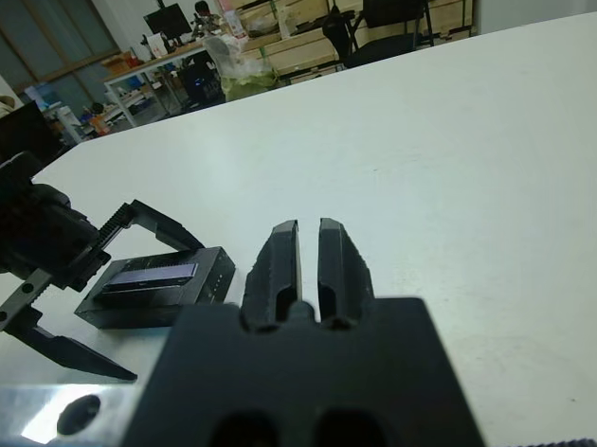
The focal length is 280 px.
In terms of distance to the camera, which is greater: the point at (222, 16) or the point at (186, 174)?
The point at (222, 16).
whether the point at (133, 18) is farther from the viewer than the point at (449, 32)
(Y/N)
Y.
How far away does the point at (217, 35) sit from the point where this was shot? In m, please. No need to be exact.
2.6 m.
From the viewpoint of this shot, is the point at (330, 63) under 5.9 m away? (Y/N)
Y.
